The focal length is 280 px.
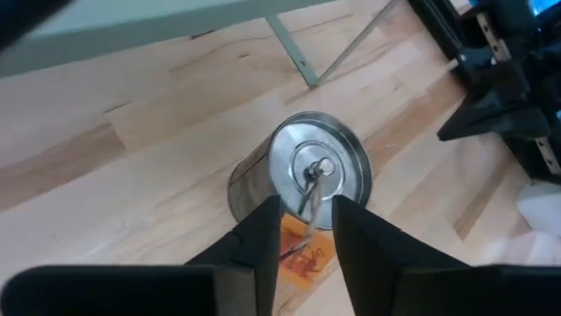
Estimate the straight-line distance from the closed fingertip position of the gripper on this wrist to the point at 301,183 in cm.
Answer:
6.0

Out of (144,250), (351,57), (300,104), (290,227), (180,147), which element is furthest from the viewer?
(351,57)

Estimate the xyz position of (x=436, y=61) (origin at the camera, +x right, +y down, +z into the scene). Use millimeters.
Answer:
(245, -158, 449)

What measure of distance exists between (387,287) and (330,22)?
37.0cm

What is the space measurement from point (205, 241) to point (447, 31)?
48.7 centimetres

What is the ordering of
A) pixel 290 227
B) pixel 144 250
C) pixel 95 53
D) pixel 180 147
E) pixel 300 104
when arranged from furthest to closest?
pixel 300 104 > pixel 180 147 > pixel 144 250 > pixel 290 227 > pixel 95 53

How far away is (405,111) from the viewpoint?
1.233 feet

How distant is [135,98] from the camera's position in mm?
231

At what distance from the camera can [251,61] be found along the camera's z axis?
293 millimetres

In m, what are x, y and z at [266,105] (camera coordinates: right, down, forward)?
(-0.016, -0.055, 0.284)

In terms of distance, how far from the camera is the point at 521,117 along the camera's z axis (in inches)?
9.87

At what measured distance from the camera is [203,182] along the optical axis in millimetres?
234

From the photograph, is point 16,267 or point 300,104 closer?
point 16,267

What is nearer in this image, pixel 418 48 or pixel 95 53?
pixel 95 53

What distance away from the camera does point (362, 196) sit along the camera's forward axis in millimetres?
184

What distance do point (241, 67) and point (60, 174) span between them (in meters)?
0.178

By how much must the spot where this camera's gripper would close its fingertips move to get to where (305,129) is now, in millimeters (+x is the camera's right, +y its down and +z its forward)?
(5, -39, 74)

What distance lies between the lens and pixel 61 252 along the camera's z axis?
0.592 feet

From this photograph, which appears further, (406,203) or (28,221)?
(406,203)

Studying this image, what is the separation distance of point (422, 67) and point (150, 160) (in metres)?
0.401

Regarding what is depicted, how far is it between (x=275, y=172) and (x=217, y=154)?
10.0 cm

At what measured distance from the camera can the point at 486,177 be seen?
408 mm

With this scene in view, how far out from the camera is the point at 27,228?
6.97 inches

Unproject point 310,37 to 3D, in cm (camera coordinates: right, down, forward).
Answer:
(3.4, -14.9, 34.2)

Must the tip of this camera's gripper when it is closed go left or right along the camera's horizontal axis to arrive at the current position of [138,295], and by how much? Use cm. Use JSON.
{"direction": "left", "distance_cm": 2.8}

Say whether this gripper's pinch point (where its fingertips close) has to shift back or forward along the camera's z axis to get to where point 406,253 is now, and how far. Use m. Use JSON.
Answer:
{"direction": "back", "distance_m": 0.046}

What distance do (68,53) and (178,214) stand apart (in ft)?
0.506
